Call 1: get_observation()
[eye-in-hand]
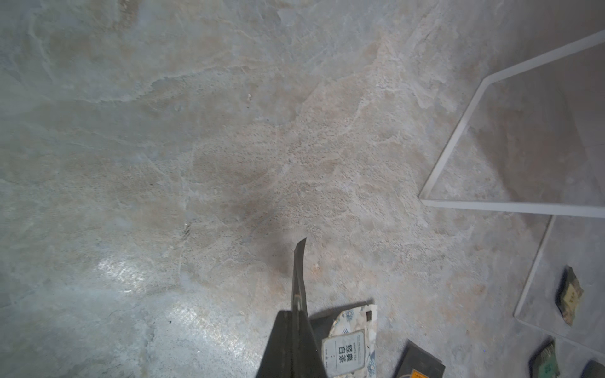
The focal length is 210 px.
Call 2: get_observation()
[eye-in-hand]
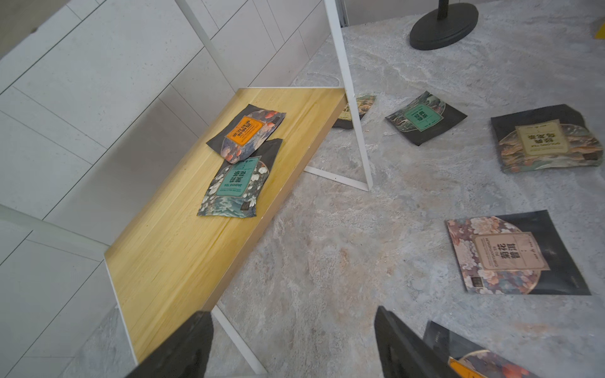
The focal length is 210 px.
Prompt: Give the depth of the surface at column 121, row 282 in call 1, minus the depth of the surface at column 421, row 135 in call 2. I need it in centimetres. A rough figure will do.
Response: -18 cm

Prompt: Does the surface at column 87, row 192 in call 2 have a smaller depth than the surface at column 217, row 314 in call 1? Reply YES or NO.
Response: NO

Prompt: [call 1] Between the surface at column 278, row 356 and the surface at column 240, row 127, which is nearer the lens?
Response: the surface at column 278, row 356

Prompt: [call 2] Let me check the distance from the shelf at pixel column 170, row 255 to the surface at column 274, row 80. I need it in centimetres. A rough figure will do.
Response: around 53 cm

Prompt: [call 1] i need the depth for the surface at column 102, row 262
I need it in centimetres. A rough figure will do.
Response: around 14 cm

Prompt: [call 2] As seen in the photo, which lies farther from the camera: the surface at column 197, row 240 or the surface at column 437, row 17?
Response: the surface at column 437, row 17

